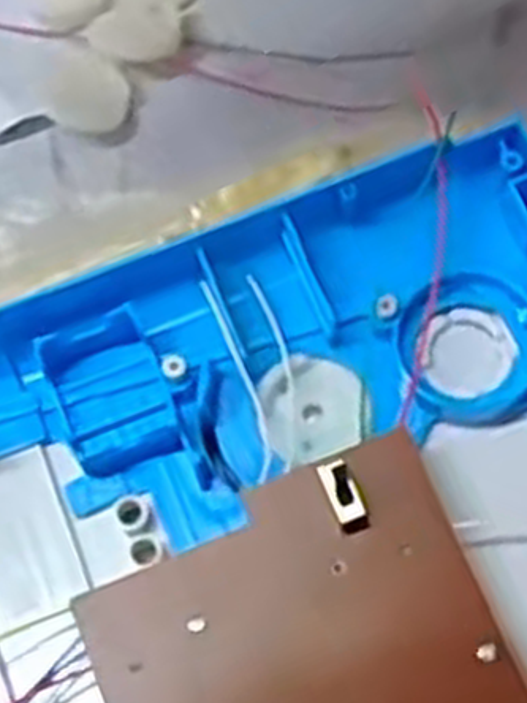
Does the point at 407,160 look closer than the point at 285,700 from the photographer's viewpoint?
No

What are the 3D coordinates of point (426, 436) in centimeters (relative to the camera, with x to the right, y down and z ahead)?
(3.4, 1.8, 26.0)

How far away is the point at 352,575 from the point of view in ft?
0.772

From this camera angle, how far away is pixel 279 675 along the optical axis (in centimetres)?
23.1

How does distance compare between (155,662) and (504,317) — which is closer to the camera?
(155,662)

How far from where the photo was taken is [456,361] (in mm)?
266

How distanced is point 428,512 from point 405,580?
0.014 m

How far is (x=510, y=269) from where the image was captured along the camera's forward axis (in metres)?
0.262

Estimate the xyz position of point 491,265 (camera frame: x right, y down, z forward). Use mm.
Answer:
(48, -18, 263)

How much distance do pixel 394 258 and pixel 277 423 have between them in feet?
0.142

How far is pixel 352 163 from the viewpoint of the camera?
10.52 inches

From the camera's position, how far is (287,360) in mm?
259

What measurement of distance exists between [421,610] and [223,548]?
0.039 meters

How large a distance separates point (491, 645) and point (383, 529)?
2.9 centimetres

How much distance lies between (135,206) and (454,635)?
0.452 ft

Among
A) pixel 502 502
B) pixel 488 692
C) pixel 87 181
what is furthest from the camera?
pixel 87 181

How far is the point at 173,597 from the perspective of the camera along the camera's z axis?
23.7cm

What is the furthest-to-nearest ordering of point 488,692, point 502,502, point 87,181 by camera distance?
point 87,181
point 502,502
point 488,692

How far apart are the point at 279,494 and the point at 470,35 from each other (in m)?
0.149

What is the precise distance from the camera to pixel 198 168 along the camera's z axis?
0.316 m

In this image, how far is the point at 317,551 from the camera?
0.777 ft

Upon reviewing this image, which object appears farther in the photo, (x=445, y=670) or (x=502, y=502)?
(x=502, y=502)

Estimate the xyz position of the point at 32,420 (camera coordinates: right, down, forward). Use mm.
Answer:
(-47, 14, 258)
